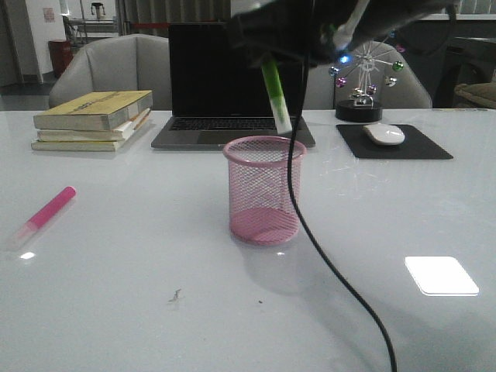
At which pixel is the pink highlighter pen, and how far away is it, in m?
(49, 210), 0.461 m
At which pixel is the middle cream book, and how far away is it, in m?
(120, 132), 0.697 m
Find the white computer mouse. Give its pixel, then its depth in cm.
(384, 134), 69.2 cm
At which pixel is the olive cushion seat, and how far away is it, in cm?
(476, 95), 158.6 cm
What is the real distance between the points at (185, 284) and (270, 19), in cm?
24.2
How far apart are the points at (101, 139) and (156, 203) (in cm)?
26.1
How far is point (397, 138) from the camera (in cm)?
68.6
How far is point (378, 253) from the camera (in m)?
0.401
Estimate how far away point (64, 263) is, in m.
0.388
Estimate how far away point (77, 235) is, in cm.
43.5
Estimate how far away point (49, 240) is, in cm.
42.6
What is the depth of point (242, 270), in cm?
37.7
